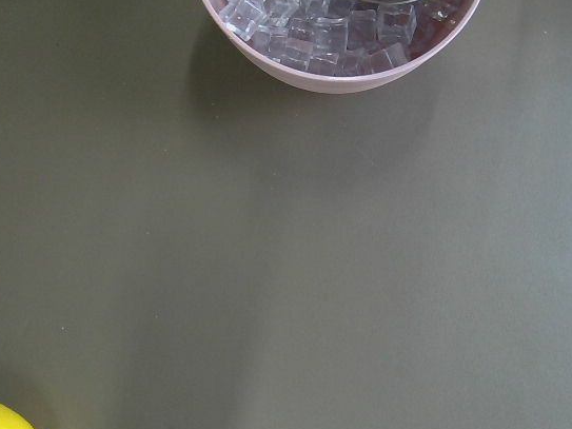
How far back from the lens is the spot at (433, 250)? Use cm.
37.6 centimetres
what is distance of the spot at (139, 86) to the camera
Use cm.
40.2 centimetres
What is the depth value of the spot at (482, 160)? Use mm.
384 millimetres
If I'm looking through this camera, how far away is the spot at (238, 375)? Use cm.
36.8 centimetres
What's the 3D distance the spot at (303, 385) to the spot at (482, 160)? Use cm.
22.4 centimetres
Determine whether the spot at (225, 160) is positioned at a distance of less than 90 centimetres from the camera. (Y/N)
Y
